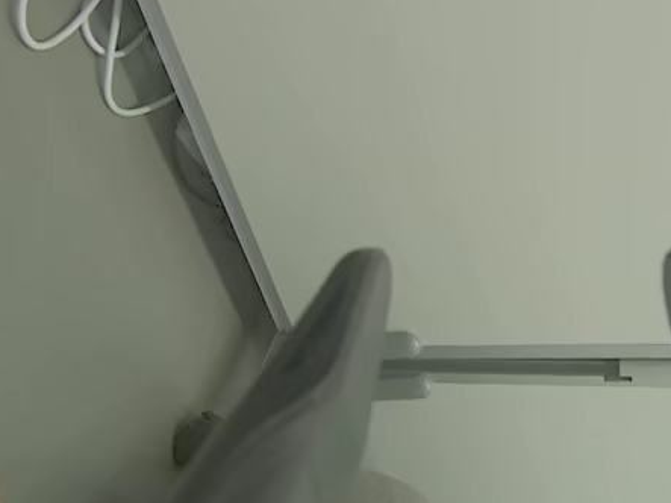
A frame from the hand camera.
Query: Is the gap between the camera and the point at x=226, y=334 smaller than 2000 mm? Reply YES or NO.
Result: YES
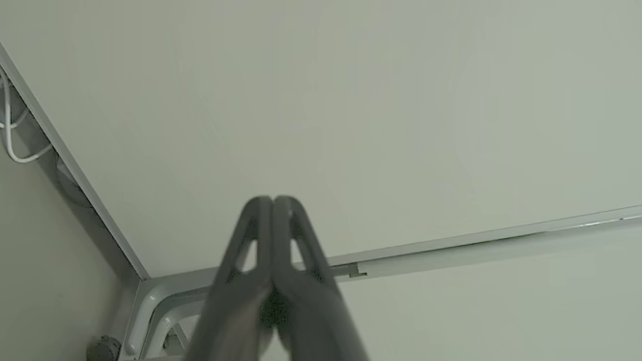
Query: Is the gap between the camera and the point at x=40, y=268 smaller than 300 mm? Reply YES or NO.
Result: NO
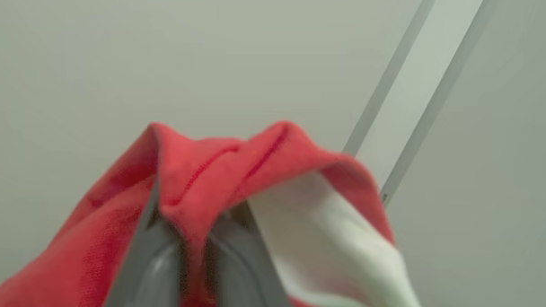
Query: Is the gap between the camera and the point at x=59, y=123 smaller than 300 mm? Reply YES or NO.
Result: NO
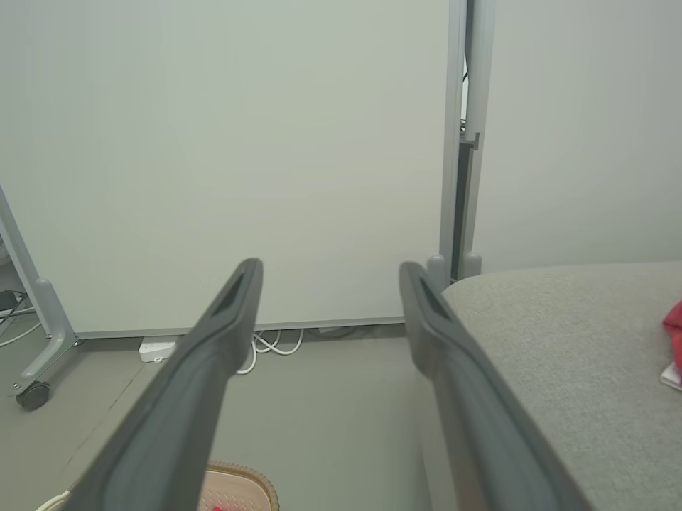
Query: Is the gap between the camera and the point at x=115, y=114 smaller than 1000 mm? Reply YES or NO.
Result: YES
